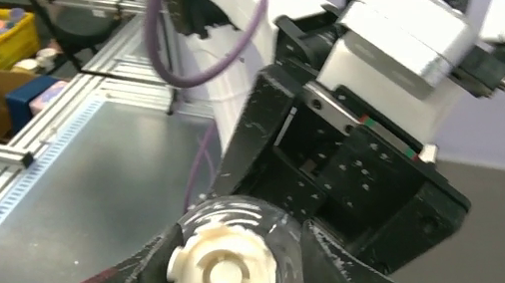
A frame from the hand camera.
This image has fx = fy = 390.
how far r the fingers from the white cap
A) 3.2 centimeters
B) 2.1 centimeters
A)

